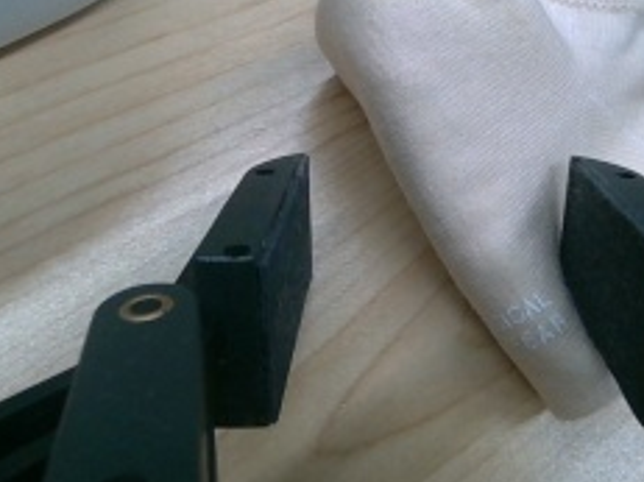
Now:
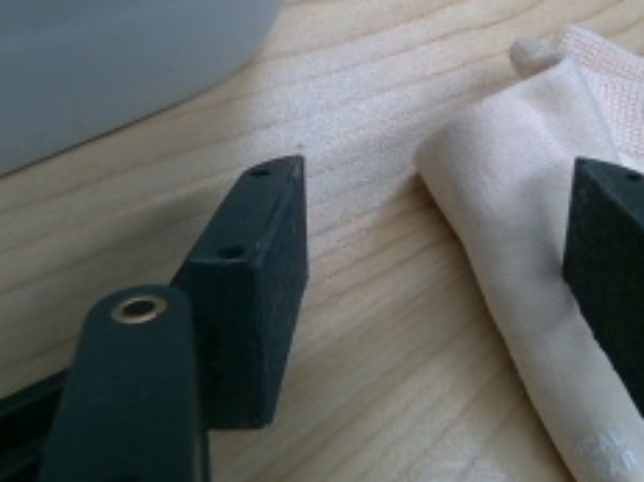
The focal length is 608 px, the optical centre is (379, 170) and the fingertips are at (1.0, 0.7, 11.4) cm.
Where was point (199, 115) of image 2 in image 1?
[84, 36]
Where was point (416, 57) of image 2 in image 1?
out of view
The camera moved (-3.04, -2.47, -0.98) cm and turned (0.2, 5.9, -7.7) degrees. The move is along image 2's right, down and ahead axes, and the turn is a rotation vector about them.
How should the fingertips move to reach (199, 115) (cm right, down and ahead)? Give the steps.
In image 1: (84, 36)
Lens distortion: small
Without the rotation = (84, 36) rotated by (-0.2, -5.9, 7.7) degrees = (25, -14)
Parallax in x = 25 - 199 = -174 px
Pixels from centre = 25 - 379 = -354 px
Depth = (focal length * move right - pixels from centre * move ahead) / parallax = (608 * (-3.04) - (-354) * (-0.98)) / (-174) = (-1848.32 - 346.92) / (-174) = -2195.24 / (-174) = 12.6 cm
Right of the camera = (x - centre x) * depth / focal length = (199 - 379) * 12.6 / 608 = -3.7 cm
Down from the camera = (y - centre y) * depth / focal length = (115 - 170) * 12.6 / 608 = -1.1 cm
Offset = (right, down, depth) - fingertips = (-3.7, -1.1, 12.6) - (1.0, 0.7, 11.4) = (-4.7, -1.8, 1.2) cm
Is that point where the fingertips would close? no
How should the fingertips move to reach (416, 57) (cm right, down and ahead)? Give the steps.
In image 1: out of view, so can't triangulate
Depth ~ 15.4 cm
Right of the camera = (x - centre x) * depth / focal length = (416 - 379) * 15.4 / 608 = 0.9 cm
Down from the camera = (y - centre y) * depth / focal length = (57 - 170) * 15.4 / 608 = -2.9 cm
Offset = (right, down, depth) - fingertips = (0.9, -2.9, 15.4) - (1.0, 0.7, 11.4) = (-0.1, -3.6, 4.0) cm
Is that point where the fingertips would close? no
